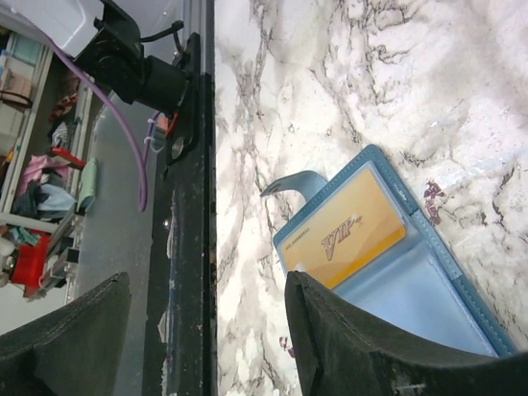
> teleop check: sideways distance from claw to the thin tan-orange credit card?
Right: 8.6 cm.
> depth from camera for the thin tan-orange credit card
22.6 cm.
